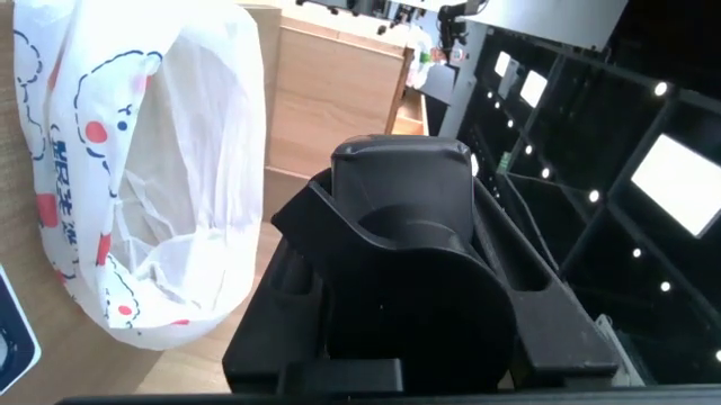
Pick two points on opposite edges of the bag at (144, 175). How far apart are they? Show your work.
True span ≈ 22.6 cm
Endpoints: (33, 175), (263, 175)
Span in pixels = 263 - 33 = 230 px
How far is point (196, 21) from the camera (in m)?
0.322
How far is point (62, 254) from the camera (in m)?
0.288
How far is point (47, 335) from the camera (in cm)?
33.0
